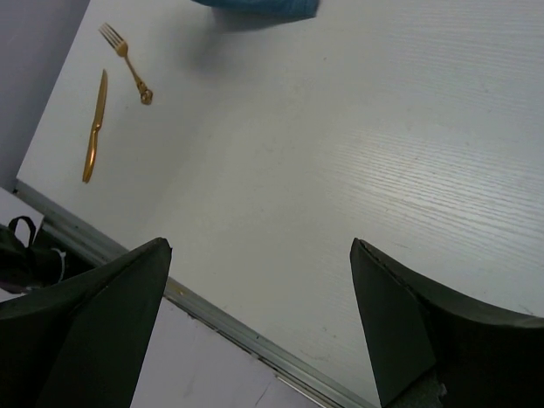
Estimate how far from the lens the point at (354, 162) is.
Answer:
around 387 mm
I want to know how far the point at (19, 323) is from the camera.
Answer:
around 61 mm
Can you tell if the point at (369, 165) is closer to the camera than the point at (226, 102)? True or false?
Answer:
true
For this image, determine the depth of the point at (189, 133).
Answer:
around 512 mm
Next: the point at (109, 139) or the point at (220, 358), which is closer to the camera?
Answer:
the point at (220, 358)
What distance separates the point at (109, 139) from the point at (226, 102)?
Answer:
around 245 mm
